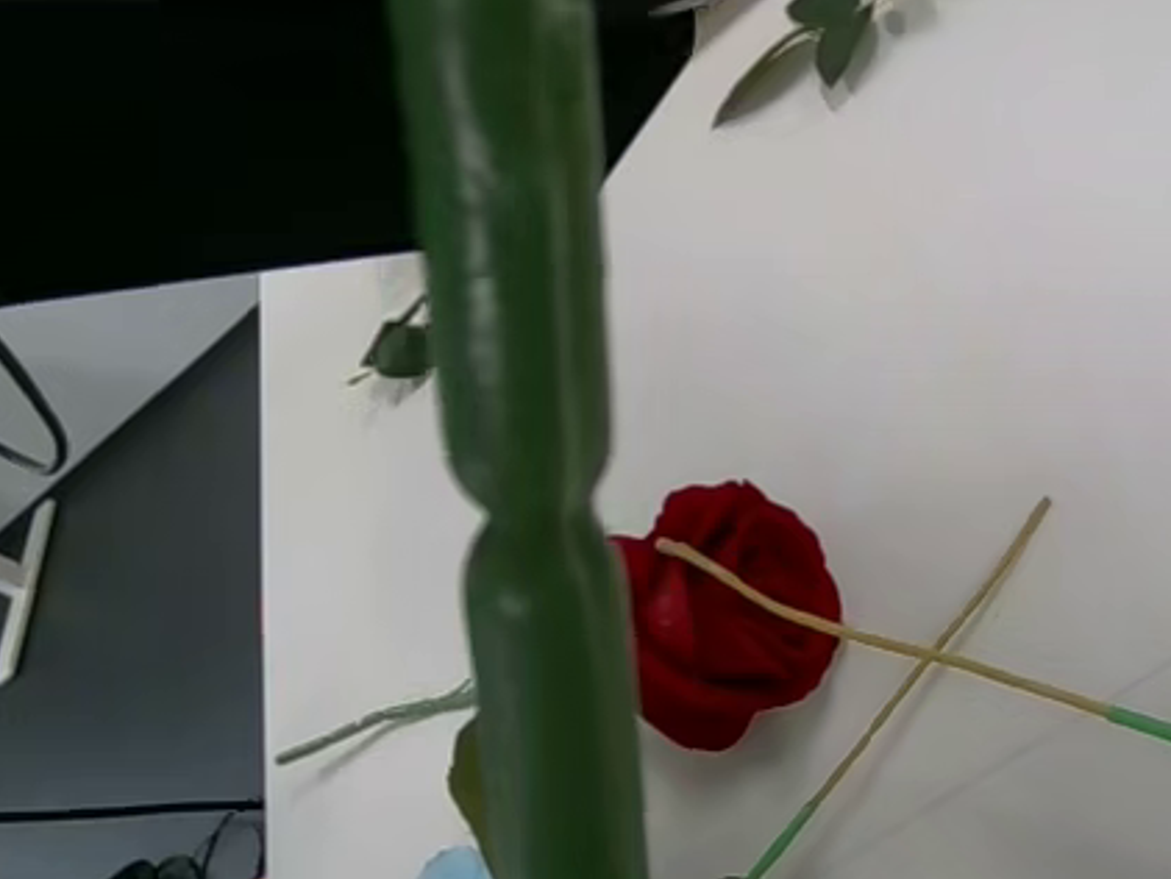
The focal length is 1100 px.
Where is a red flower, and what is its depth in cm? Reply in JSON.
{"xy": [705, 663], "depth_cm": 38.0}
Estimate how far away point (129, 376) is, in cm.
291.0
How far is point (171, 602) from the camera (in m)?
2.431
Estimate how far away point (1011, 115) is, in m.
0.481
